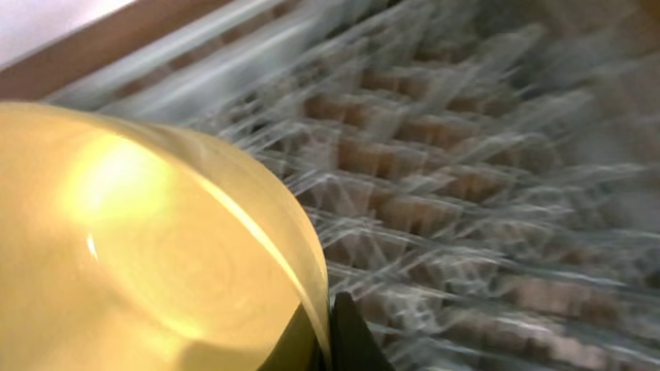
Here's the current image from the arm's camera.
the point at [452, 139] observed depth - 29 cm
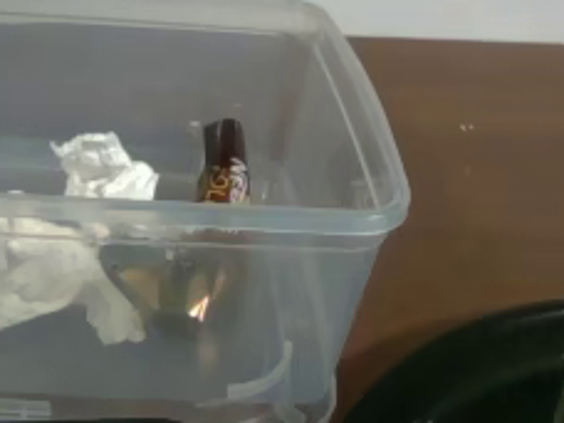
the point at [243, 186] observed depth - 39 cm
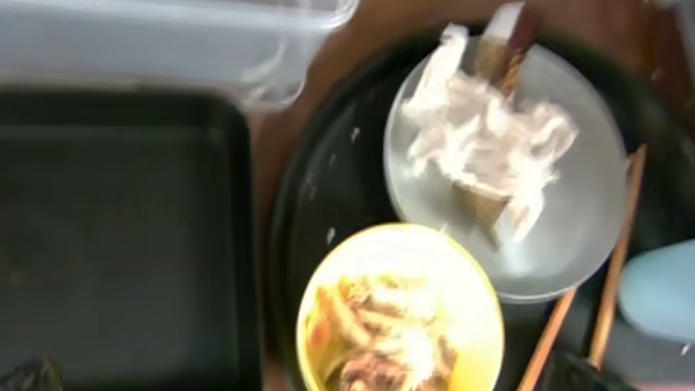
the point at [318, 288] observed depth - 28 cm
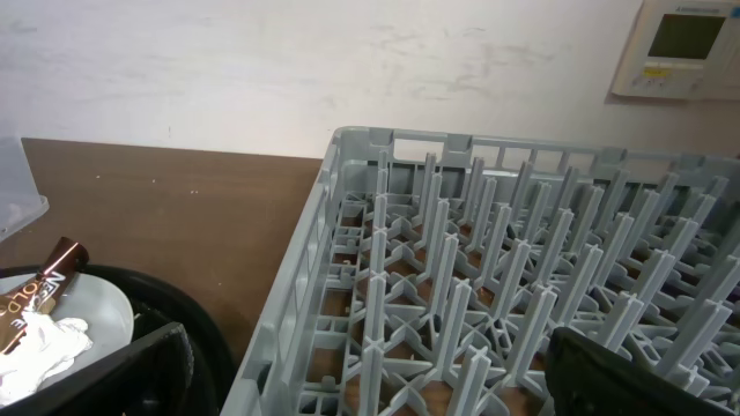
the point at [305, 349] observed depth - 26 cm
